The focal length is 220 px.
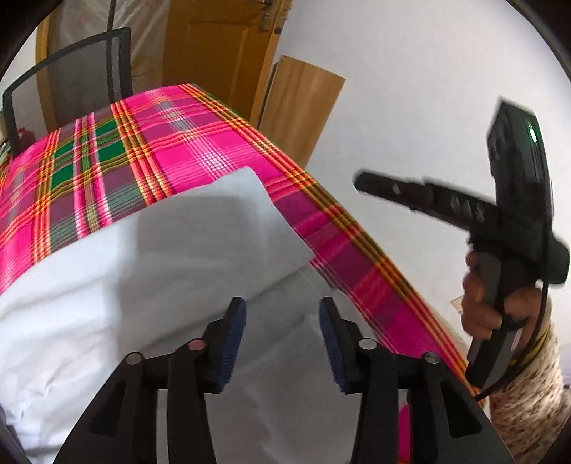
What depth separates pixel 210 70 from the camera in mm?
702

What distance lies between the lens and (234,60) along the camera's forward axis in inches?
23.35

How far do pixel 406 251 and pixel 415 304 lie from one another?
2.520ft

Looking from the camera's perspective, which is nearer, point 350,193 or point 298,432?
point 298,432

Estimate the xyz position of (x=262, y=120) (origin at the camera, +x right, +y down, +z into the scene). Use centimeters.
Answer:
(-9.7, -58.9, 91.8)

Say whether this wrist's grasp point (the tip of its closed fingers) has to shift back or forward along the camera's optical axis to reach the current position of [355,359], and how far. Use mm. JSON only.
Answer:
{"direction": "back", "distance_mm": 58}

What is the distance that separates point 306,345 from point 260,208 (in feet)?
0.395

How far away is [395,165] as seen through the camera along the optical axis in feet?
2.297

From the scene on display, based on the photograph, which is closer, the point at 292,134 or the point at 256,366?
the point at 256,366

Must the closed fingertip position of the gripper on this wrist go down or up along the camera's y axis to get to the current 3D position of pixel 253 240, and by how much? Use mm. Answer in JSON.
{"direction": "up", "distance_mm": 38}

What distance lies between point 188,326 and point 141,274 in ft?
0.170

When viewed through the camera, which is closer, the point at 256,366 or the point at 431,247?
the point at 256,366

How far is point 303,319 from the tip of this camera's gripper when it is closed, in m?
0.031

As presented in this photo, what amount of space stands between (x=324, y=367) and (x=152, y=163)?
0.826 ft

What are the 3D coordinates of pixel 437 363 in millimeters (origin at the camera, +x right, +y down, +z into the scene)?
(60, 46, 60)

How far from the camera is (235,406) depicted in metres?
0.107

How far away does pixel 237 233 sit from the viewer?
173mm

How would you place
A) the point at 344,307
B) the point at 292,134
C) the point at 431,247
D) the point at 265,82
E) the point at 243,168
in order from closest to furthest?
the point at 344,307, the point at 243,168, the point at 265,82, the point at 431,247, the point at 292,134

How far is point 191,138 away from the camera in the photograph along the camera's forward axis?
0.232 meters

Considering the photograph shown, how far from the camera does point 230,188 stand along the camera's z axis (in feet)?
0.641

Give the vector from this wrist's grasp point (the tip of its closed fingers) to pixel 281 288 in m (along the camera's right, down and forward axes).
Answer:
(-0.001, -0.003, 0.028)

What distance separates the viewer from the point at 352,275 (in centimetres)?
18.5

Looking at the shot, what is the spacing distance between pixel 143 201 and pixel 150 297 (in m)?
0.095

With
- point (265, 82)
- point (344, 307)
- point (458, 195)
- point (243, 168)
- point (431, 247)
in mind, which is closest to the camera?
point (458, 195)

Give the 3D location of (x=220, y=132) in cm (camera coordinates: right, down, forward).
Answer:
(-8.2, -14.6, 25.1)

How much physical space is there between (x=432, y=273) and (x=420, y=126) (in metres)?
0.609

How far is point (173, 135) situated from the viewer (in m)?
0.229
